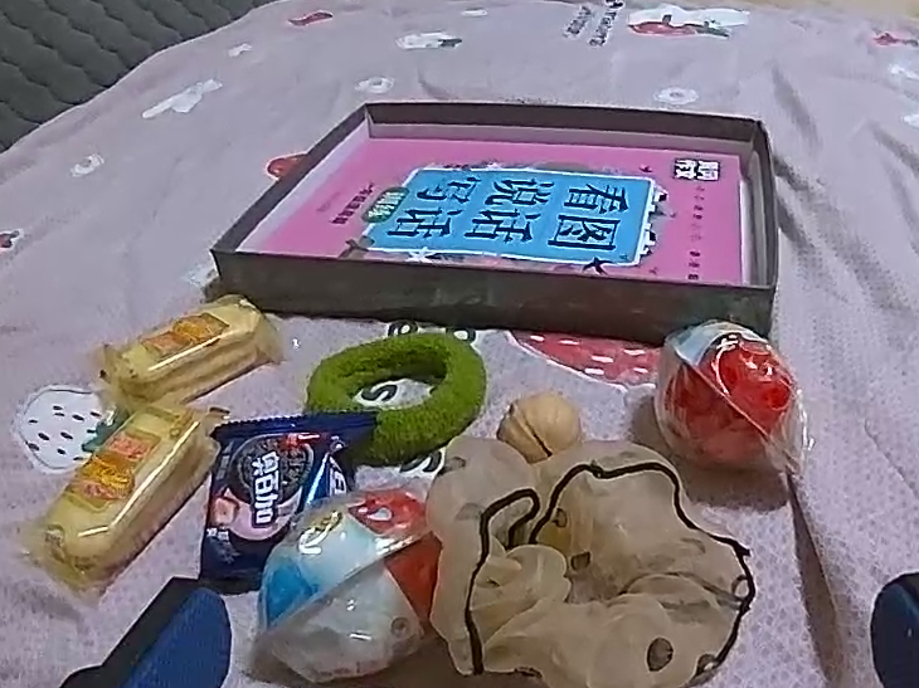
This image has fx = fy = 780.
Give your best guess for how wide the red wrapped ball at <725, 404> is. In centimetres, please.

Roughly 5.3 cm.

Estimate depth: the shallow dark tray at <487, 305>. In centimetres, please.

Roughly 38.1 cm.

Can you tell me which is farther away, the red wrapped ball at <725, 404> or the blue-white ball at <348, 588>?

The red wrapped ball.

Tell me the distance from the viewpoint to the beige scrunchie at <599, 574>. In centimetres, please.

Roughly 21.9 cm.

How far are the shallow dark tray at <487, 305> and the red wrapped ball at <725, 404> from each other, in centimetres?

Roughly 15.9 cm.

